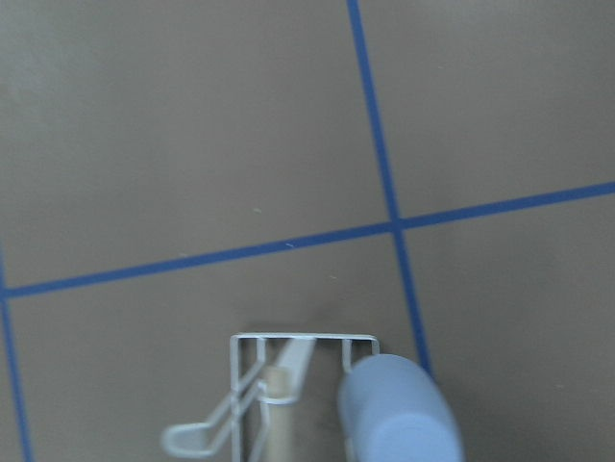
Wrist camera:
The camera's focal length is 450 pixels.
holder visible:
1
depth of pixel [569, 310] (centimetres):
40.1
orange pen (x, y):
Orange pen not found
